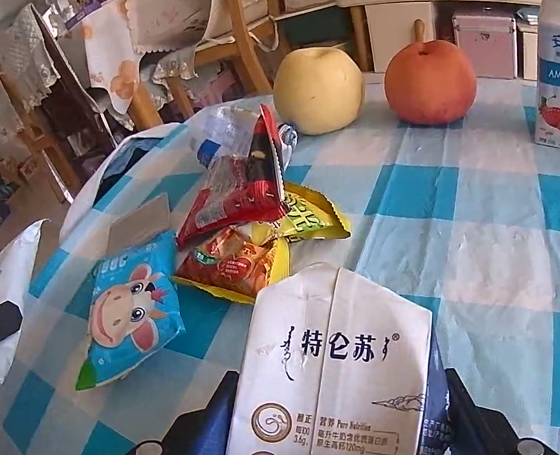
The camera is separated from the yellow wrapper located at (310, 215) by 20.7 centimetres.
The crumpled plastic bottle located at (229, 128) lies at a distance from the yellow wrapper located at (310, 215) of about 12.7 centimetres.
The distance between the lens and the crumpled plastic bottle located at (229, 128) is 29.3 centimetres.
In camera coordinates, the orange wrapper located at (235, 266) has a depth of 19.2 centimetres.
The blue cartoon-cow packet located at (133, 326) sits 18.5 centimetres from the camera.
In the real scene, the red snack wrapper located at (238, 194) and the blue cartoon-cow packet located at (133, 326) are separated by 9.3 centimetres, point to point.
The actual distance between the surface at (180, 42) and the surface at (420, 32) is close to 91.9 centimetres.
